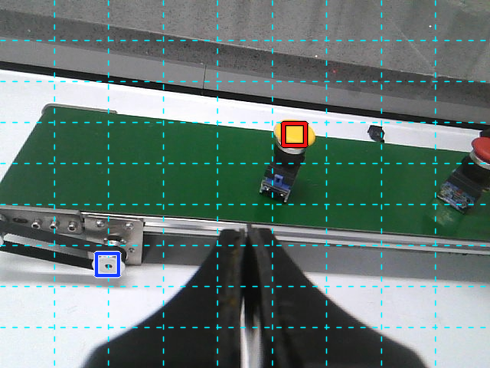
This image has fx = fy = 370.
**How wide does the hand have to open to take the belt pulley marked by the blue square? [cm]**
2.7

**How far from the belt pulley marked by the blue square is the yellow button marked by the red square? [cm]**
20.0

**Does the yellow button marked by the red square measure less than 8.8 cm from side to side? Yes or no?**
yes

